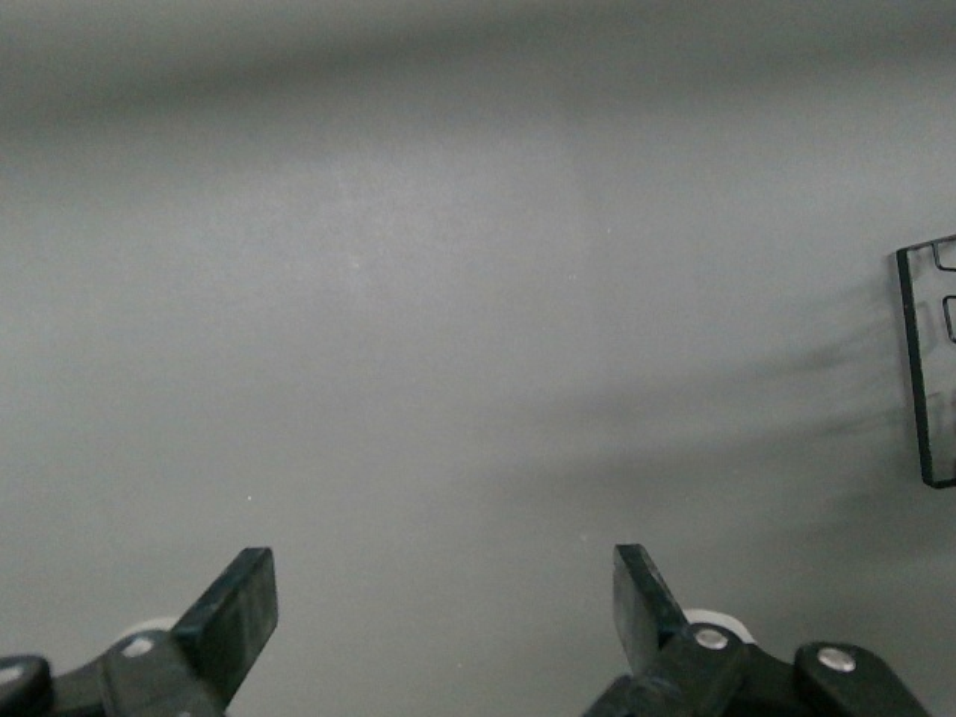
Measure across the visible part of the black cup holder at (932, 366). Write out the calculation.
True size ≈ 22.3 cm
Edges: (926, 242), (926, 481)
Apparent size = 481 - 242 = 239 px
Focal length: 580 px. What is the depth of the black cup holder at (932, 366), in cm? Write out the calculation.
Distance from the camera = focal length × true size / apparent size = 580 × 22.3 / 239 = 54.1 cm
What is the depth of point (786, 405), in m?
0.540
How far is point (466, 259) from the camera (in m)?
0.532
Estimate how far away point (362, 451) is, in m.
0.559
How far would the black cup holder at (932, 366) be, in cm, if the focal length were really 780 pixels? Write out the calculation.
Distance from the camera = focal length × true size / apparent size = 780 × 22.3 / 239 = 72.8 cm
